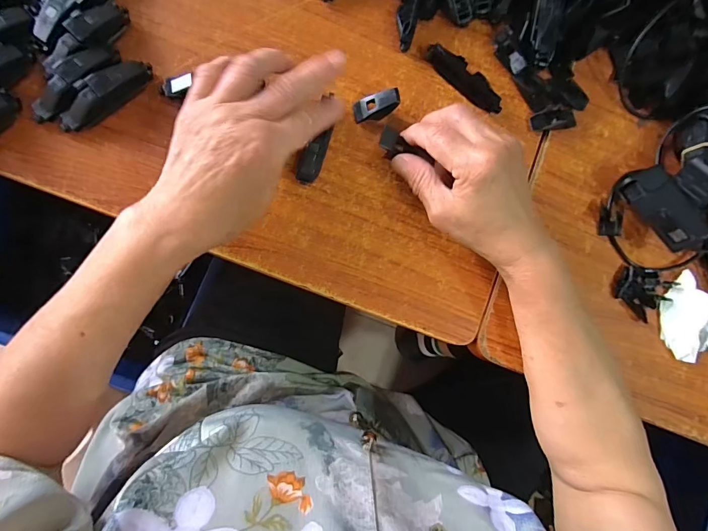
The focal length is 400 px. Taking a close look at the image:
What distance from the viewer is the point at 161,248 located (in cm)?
26.0

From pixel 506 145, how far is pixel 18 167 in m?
0.371

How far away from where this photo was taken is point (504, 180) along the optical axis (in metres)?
0.281

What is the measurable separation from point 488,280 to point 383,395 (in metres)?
0.203

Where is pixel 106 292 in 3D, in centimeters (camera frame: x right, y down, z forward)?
(-16.0, 1.7, 25.7)

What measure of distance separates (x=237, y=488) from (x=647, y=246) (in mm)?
402

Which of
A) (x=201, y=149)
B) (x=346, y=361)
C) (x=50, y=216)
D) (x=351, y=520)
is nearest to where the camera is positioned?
(x=351, y=520)

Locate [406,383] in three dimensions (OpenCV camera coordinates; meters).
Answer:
(0.123, 0.275, 0.929)

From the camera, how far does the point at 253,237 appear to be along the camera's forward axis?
1.075 ft

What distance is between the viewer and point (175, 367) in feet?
1.265

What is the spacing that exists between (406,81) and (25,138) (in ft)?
1.034

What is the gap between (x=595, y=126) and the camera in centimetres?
37.7

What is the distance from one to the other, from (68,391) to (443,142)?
0.308 metres

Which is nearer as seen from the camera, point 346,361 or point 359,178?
point 359,178

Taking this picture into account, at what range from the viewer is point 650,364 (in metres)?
0.367

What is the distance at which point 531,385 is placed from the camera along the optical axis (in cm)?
32.8

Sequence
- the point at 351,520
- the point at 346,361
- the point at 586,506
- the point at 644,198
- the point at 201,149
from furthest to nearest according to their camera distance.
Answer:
the point at 346,361 > the point at 644,198 > the point at 586,506 > the point at 201,149 > the point at 351,520

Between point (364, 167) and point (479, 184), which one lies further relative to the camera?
point (364, 167)

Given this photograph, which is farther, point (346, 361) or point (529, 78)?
point (346, 361)

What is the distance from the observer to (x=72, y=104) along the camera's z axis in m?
0.309

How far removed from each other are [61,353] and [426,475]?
9.95 inches

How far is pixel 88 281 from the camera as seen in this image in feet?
0.861

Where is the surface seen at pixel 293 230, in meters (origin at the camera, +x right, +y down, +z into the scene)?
(-0.050, -0.029, 0.333)
